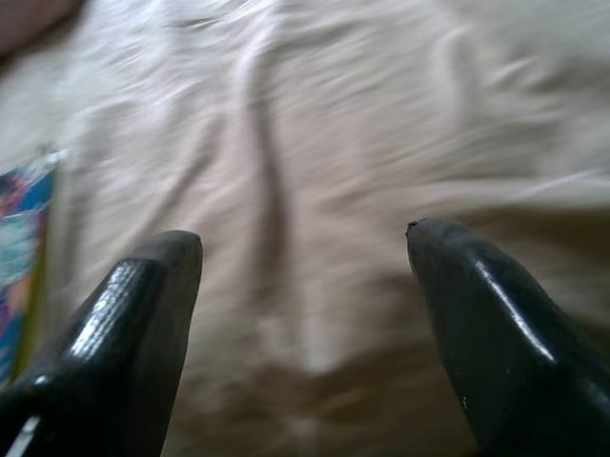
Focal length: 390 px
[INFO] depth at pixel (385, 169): 0.201 m
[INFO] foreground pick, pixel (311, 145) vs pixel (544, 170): pixel (544, 170)
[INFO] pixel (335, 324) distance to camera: 0.166 m
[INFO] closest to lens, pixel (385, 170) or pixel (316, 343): pixel (316, 343)
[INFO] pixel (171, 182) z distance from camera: 0.239 m
